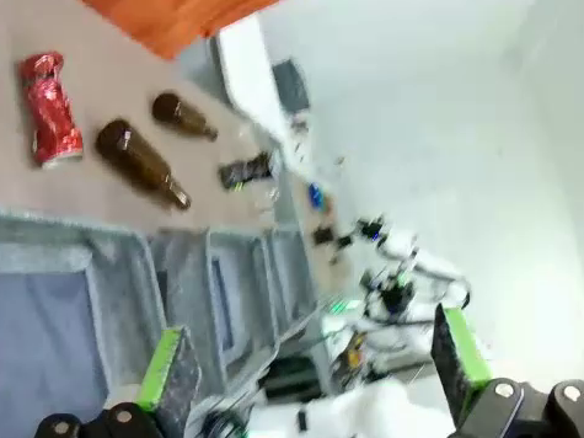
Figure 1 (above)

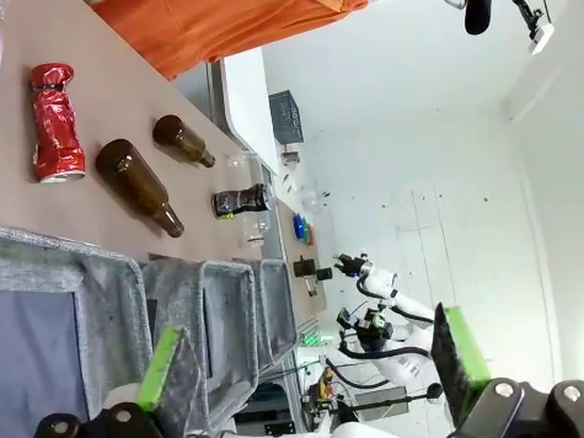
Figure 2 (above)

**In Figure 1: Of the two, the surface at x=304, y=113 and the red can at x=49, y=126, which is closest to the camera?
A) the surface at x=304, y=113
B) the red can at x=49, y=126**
B

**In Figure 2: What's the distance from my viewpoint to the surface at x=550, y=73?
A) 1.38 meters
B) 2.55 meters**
B

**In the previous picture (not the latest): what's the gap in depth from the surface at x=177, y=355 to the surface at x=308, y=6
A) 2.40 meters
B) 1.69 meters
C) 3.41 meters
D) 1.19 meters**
A

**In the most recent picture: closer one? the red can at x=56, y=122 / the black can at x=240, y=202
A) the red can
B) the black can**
A

